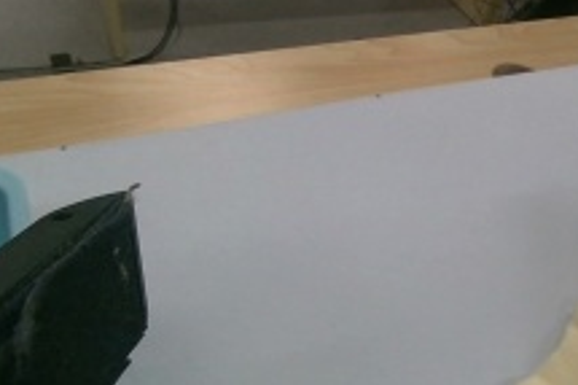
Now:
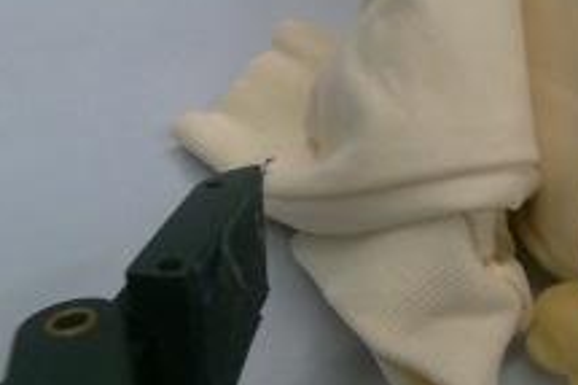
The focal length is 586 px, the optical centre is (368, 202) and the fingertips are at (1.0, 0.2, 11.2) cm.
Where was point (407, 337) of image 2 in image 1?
out of view
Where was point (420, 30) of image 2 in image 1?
out of view
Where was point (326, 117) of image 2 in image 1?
out of view
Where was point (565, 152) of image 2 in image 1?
out of view
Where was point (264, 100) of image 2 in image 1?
[572, 373]
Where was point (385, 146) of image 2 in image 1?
out of view
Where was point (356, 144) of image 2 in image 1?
out of view
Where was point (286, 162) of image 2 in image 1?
out of view
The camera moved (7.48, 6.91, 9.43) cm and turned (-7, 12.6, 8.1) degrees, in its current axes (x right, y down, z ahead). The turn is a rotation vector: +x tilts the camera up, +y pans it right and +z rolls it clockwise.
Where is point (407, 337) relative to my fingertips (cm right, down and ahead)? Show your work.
Match in image 1: out of view, so can't triangulate
Depth ≈ 12.9 cm
Right of the camera = (x − centre x) × depth / focal length = (407 − 368) × 12.9 / 586 = 0.9 cm
Down from the camera = (y − centre y) × depth / focal length = (337 − 202) × 12.9 / 586 = 3.0 cm
Offset = (right, down, depth) − fingertips = (0.9, 3.0, 12.9) − (1.0, 0.2, 11.2) = (-0.1, 2.8, 1.7) cm
Is that point where the fingertips would close? no
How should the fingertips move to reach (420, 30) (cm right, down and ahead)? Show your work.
Match in image 1: out of view, so can't triangulate
Depth ≈ 13.7 cm
Right of the camera = (x − centre x) × depth / focal length = (420 − 368) × 13.7 / 586 = 1.2 cm
Down from the camera = (y − centre y) × depth / focal length = (30 − 202) × 13.7 / 586 = -4.0 cm
Offset = (right, down, depth) − fingertips = (1.2, -4.0, 13.7) − (1.0, 0.2, 11.2) = (0.2, -4.2, 2.5) cm
Is that point where the fingertips would close? no
